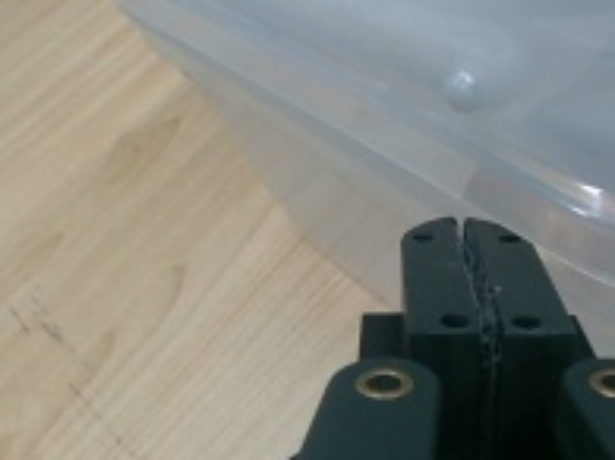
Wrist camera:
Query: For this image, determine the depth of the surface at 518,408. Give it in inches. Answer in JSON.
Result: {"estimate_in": 3.3}
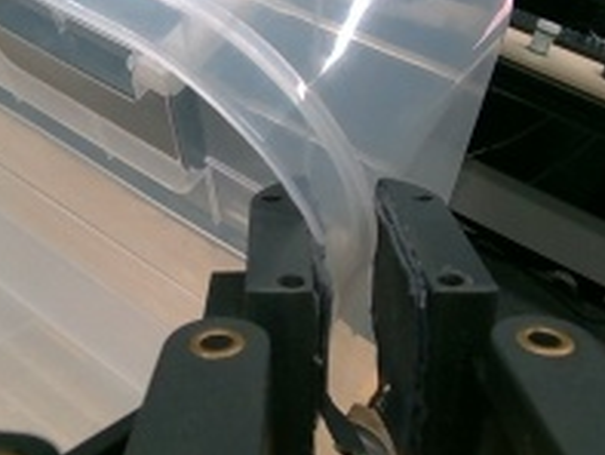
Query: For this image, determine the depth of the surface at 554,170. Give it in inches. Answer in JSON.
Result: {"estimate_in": 72.8}
